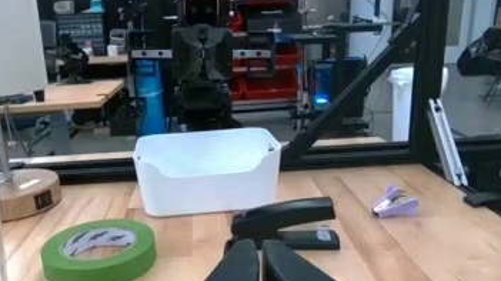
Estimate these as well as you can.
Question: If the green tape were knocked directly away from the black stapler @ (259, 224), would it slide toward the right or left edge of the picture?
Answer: Left

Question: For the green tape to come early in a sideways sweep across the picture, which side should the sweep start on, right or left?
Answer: Left

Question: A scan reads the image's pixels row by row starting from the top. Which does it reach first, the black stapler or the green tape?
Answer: The black stapler

